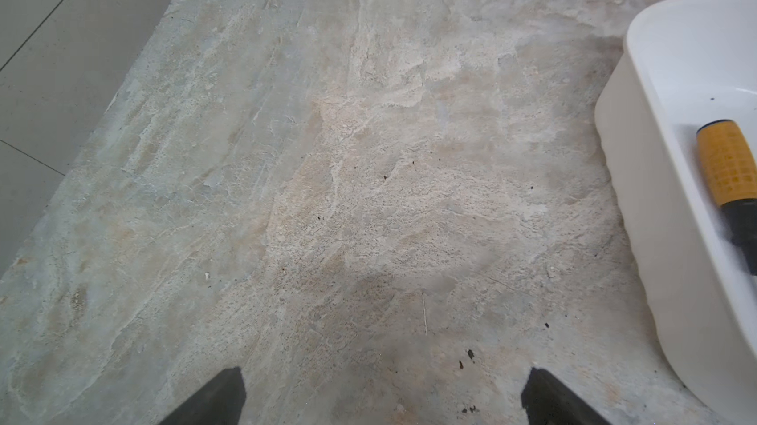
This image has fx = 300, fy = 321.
**Question:** For alignment with the screwdriver, would you move the gripper left or right? Reply in plain English.
**Answer:** Confirmed: right.

**Question:** Gripper-frame vertical error to the screwdriver? Reply in plain English.
**Answer:** Approximately 2.4 centimeters up.

**Question:** How much further along its pointing direction must the tool tip go to reach the level of the screwdriver? Reply in plain English.
**Answer:** 11.3 centimeters.

